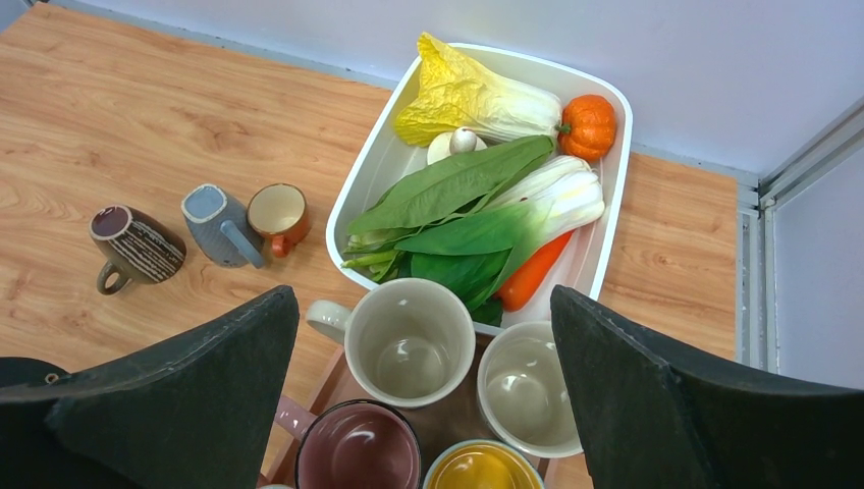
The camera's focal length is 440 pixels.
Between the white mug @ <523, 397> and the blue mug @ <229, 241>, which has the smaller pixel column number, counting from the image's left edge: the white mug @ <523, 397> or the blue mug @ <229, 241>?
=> the blue mug
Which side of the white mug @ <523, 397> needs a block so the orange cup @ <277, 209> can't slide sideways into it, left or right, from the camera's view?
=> left
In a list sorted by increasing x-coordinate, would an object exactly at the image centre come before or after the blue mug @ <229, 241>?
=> after
